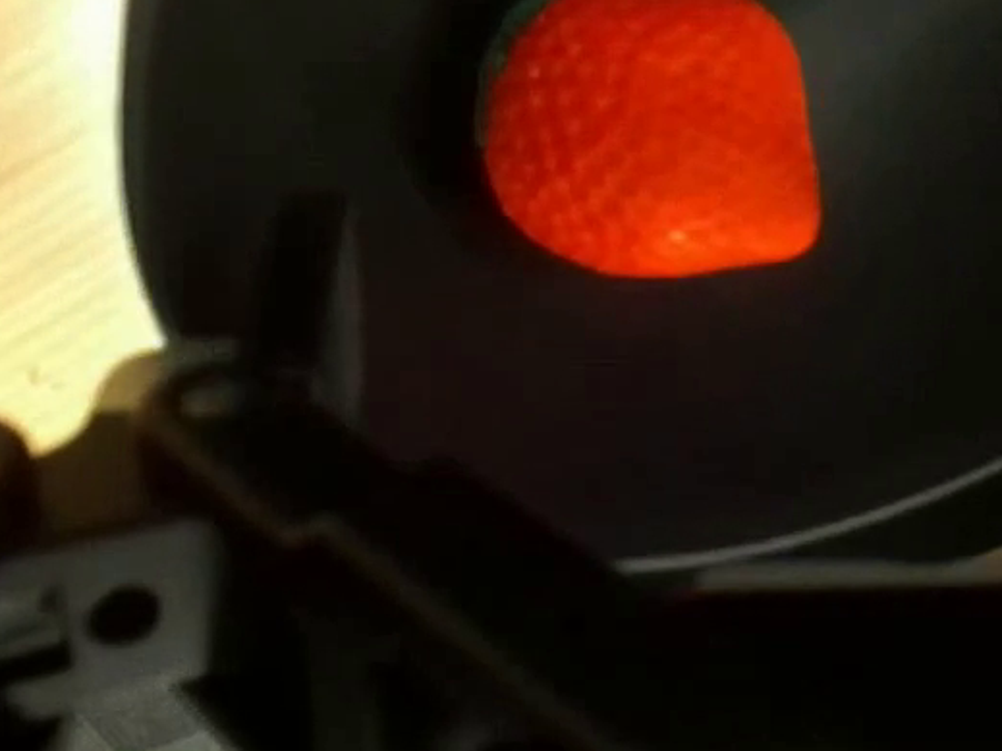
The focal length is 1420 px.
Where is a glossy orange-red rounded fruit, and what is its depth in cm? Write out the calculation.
Position in the image: (647, 149)
Edge pixels: (481, 142), (804, 94)
Span in the image = √((804 - 481)² + (142 - 94)²) = 327 px
Actual span ≈ 4.2 cm
Depth = focal length · actual span / span in the image = 1420 · 4.2 / 327 = 18.2 cm
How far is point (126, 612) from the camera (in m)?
0.106
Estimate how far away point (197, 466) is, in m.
0.102
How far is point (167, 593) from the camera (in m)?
0.105
